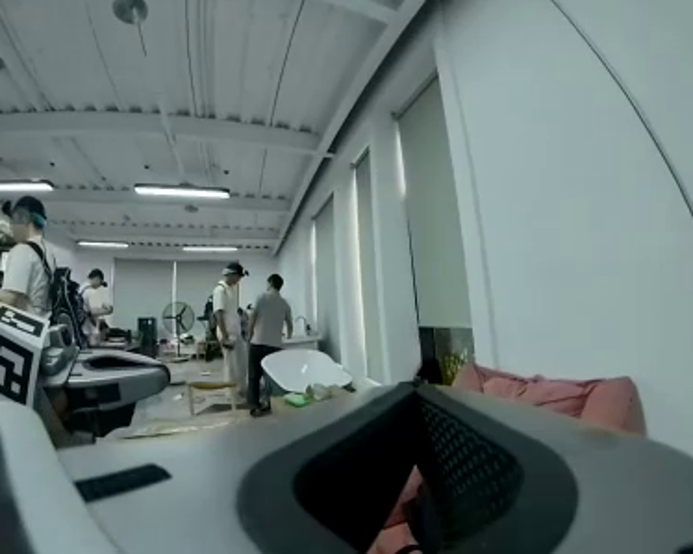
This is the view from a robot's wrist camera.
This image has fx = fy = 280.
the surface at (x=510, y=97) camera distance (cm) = 78
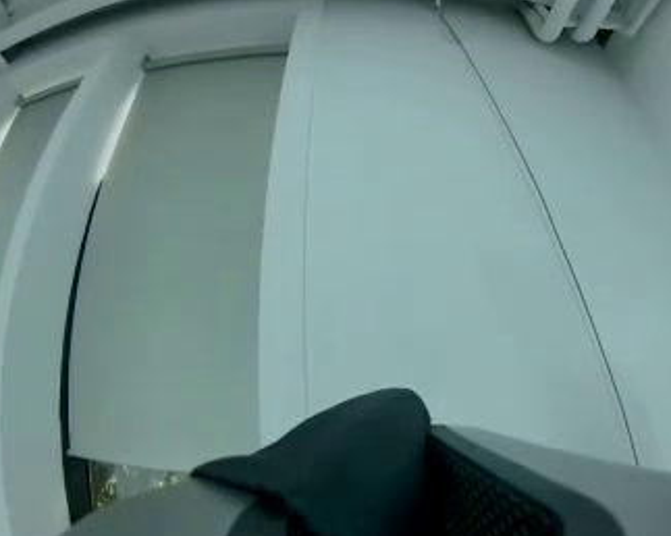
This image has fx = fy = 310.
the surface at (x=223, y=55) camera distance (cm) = 130
